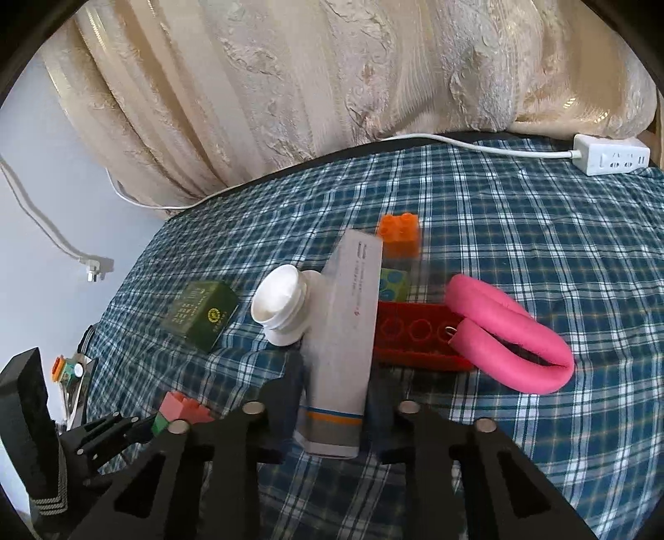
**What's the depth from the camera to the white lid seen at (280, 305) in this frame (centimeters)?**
18.1 centimetres

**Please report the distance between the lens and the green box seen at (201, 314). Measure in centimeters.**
20.1 centimetres

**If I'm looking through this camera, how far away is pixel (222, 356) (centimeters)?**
19.8 centimetres

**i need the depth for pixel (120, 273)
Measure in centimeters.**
51.7 centimetres

